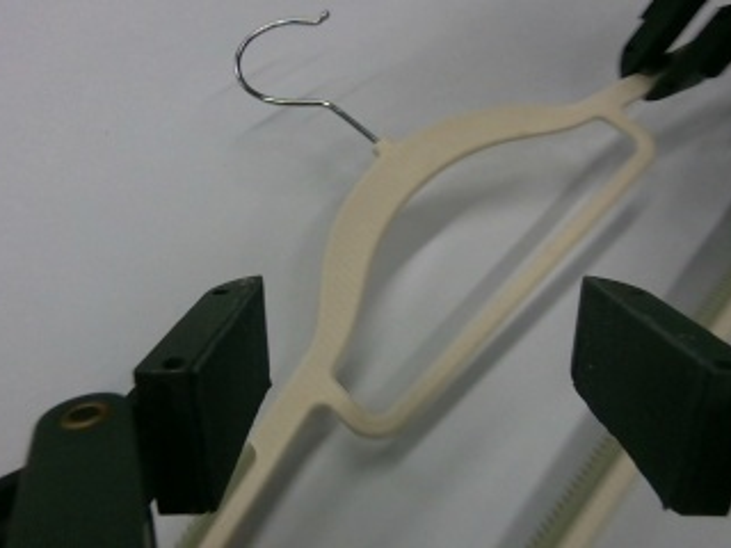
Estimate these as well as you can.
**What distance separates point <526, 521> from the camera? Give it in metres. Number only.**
0.144

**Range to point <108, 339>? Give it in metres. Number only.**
0.175

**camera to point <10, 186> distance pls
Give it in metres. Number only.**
0.212

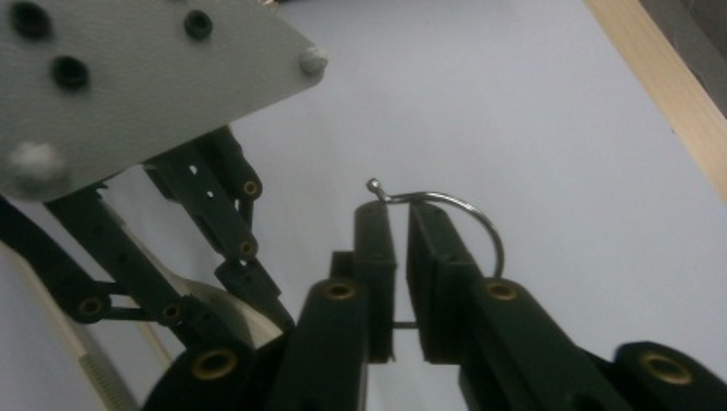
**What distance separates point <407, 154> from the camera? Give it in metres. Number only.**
0.262

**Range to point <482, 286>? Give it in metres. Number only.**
0.071

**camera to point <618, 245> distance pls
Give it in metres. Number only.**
0.269

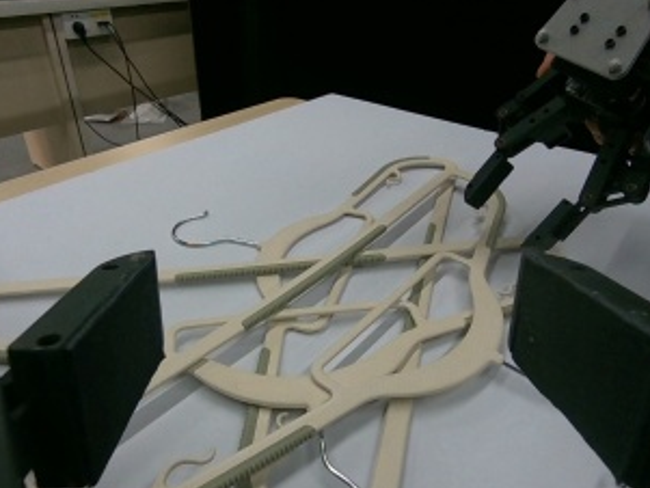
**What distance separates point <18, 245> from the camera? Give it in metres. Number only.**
0.356

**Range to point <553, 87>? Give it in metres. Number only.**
0.312

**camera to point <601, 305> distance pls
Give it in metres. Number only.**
0.078

